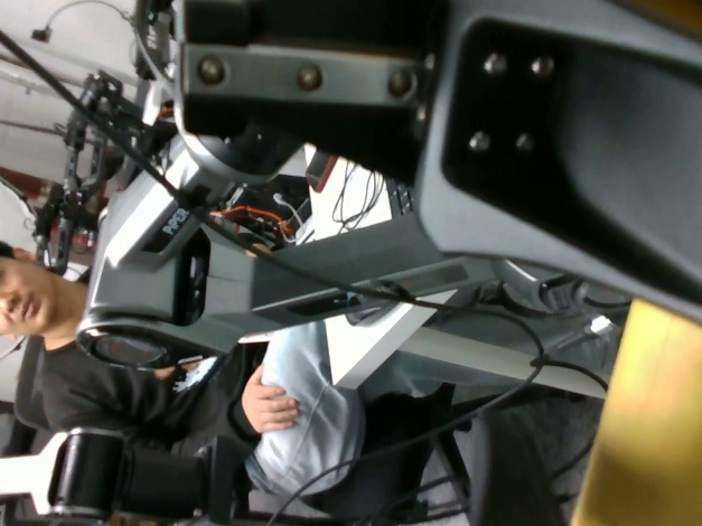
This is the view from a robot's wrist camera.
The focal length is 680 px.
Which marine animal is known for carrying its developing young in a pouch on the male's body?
The seahorse is known for the male carrying the developing young in a pouch.
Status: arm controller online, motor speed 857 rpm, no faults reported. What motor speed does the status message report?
The reported motor speed is 857 rpm.
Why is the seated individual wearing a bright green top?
The seated individual is wearing a black top, not a bright green one.
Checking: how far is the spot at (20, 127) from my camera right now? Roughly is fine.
2543 mm.
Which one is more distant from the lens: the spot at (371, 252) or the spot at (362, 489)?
The spot at (362, 489).
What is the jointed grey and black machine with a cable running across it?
A robotic arm
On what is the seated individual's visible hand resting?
The hand is resting on the individual's own leg.
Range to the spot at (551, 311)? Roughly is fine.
370 mm.
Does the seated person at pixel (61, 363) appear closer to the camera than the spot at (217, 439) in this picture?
No.
